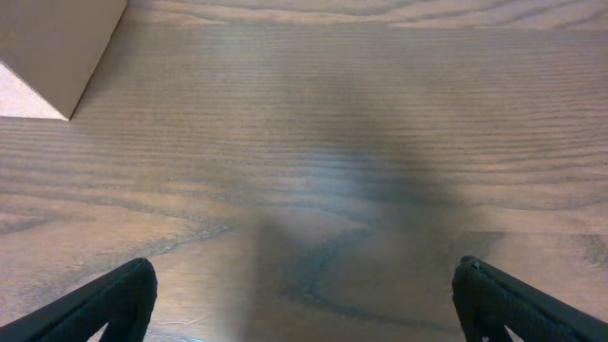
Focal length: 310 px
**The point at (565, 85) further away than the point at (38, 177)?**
yes

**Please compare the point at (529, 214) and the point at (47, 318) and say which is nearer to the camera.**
the point at (47, 318)

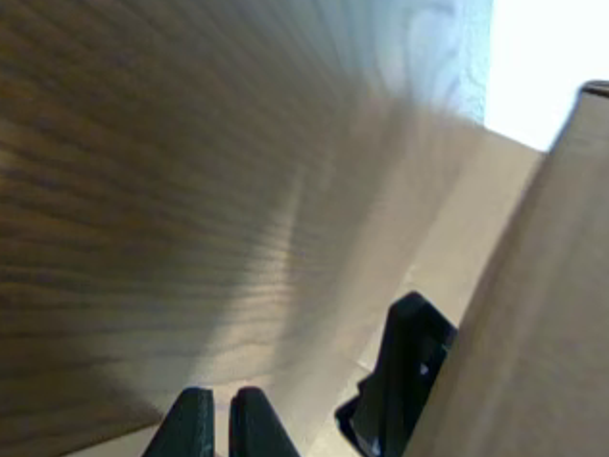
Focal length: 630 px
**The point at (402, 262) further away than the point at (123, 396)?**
yes

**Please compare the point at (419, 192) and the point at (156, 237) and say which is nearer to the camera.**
the point at (156, 237)

